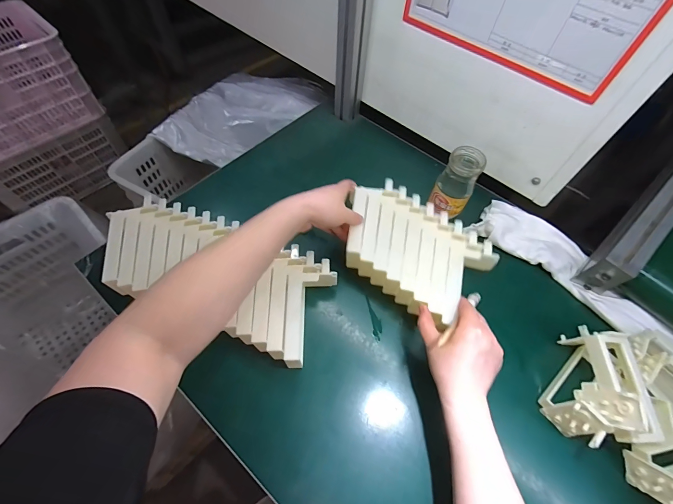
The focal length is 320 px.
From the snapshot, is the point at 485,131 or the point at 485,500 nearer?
the point at 485,500

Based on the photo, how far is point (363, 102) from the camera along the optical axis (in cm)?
68.8

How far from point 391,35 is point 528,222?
1.318 feet

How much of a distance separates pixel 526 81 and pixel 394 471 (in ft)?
1.824

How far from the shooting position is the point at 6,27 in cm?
127.0

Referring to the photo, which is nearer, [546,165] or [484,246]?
[484,246]

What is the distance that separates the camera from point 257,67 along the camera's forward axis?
73.90 inches

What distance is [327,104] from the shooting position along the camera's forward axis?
29.13 inches

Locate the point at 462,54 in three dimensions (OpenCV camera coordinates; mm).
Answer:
(197, -309, 502)

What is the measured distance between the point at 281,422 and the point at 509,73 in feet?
1.914

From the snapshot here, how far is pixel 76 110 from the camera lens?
50.28 inches

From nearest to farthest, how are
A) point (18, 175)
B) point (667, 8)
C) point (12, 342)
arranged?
1. point (667, 8)
2. point (12, 342)
3. point (18, 175)

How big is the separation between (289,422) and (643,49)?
0.607 metres

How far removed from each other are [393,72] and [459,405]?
572 mm

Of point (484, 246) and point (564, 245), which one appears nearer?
point (484, 246)

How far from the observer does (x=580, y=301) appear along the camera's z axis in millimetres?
494

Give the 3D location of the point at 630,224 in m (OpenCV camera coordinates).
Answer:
(0.440, -0.041, 0.480)

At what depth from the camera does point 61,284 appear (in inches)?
33.25

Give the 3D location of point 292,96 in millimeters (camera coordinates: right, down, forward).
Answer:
(-131, -464, 953)

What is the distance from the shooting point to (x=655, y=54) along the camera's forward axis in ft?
1.174

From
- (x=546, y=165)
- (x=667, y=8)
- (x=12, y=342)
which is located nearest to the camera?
(x=667, y=8)

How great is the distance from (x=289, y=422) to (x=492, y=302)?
1.175ft

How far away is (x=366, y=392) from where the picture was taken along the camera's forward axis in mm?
427
